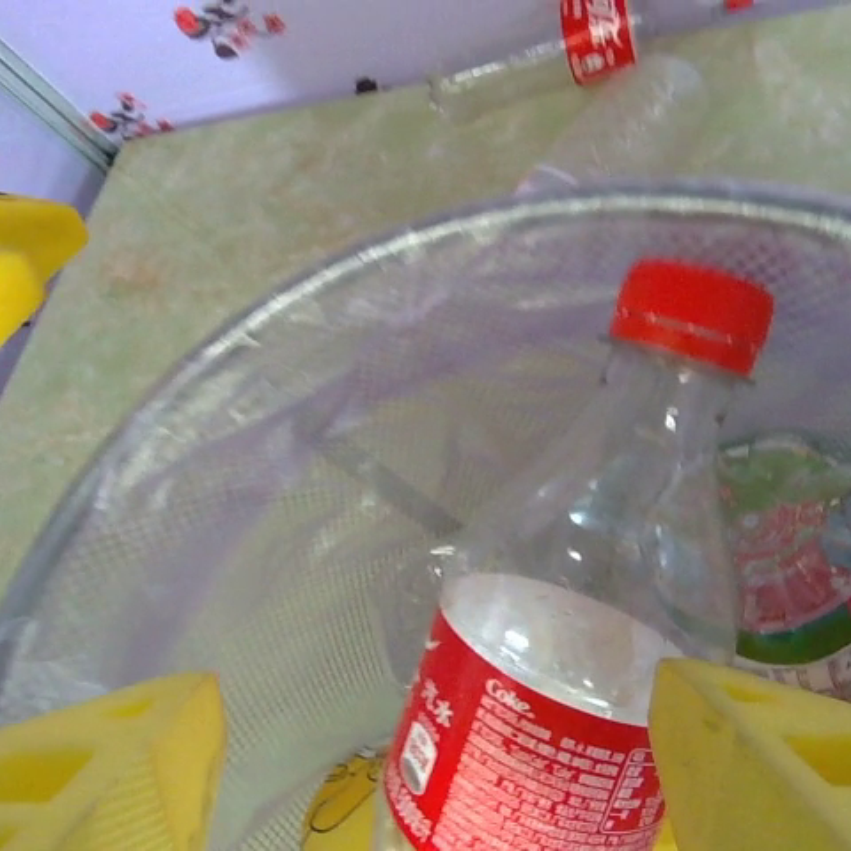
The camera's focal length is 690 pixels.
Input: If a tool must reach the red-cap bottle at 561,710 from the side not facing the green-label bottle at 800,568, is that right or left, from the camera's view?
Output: Left
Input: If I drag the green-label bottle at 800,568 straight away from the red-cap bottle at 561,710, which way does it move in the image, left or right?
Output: Right
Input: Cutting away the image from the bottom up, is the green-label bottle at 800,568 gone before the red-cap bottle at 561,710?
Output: No
